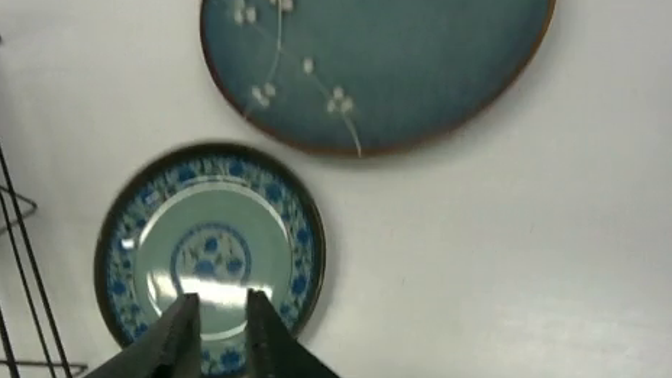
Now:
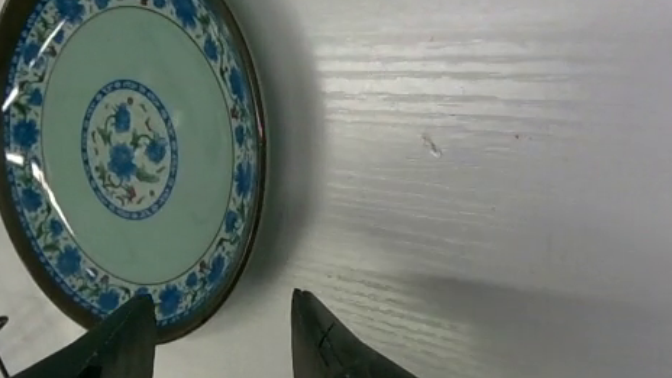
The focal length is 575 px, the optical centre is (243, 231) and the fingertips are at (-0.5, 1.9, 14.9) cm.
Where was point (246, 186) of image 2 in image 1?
[301, 290]
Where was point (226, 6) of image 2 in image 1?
[310, 198]
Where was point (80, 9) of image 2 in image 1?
[195, 179]
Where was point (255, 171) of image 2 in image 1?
[310, 282]
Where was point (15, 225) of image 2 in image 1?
[104, 301]
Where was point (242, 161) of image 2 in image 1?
[298, 277]
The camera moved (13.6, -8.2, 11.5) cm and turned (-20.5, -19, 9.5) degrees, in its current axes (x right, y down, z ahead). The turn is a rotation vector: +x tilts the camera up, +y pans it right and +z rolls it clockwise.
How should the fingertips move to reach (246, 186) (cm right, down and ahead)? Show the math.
Match in image 1: (301, 290)
Lens distortion: small
With the camera's turn undone = (301, 290) rotated by (20.5, 19, -9.5) degrees = (507, 45)
Parallax in x = 507 - 246 = 261 px
Pixels from centre = 507 - 243 = 264 px
Depth = (focal length * move right - pixels from centre * move ahead) / parallax = (575 * 13.6 - 264 * 11.5) / 261 = (7820 - 3036) / 261 = 4784 / 261 = 18.3 cm
Right of the camera = (x - centre x) * depth / focal length = (246 - 243) * 18.3 / 575 = 0.1 cm
Down from the camera = (y - centre y) * depth / focal length = (186 - 231) * 18.3 / 575 = -1.4 cm
From the fingertips = (right, down, depth) - fingertips = (0.1, -1.4, 18.3) - (-0.5, 1.9, 14.9) = (0.6, -3.3, 3.4) cm
Is that point where the fingertips would close? no
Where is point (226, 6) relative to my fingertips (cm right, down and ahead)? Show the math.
Match in image 1: (310, 198)
Lens distortion: small
With the camera's turn undone = (310, 198) rotated by (20.5, 19, -9.5) degrees = (511, -71)
Parallax in x = 511 - 226 = 285 px
Pixels from centre = 511 - 243 = 268 px
Depth = (focal length * move right - pixels from centre * move ahead) / parallax = (575 * 13.6 - 268 * 11.5) / 285 = (7820 - 3082) / 285 = 4738 / 285 = 16.6 cm
Right of the camera = (x - centre x) * depth / focal length = (226 - 243) * 16.6 / 575 = -0.5 cm
Down from the camera = (y - centre y) * depth / focal length = (6 - 231) * 16.6 / 575 = -6.5 cm
From the fingertips = (right, down, depth) - fingertips = (-0.5, -6.5, 16.6) - (-0.5, 1.9, 14.9) = (0.0, -8.4, 1.7) cm
Is that point where the fingertips would close? no
